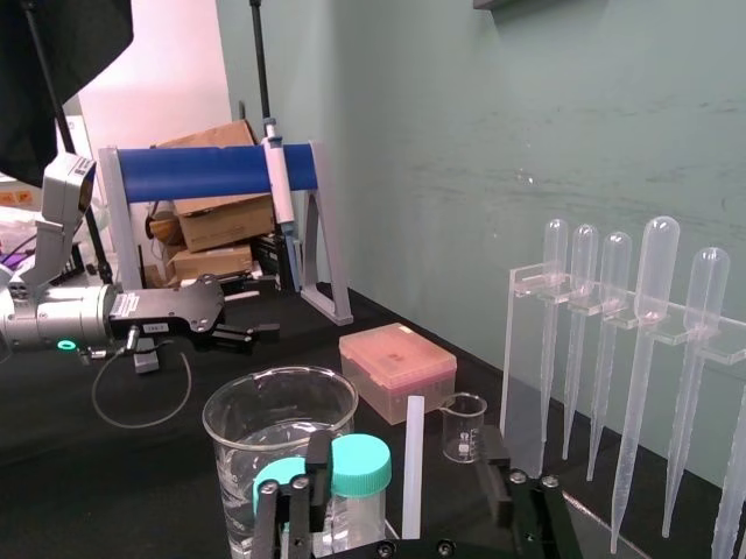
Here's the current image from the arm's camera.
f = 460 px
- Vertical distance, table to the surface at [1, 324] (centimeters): 14.1
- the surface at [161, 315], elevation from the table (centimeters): 13.0
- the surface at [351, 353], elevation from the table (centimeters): 4.7
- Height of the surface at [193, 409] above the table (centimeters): 0.0
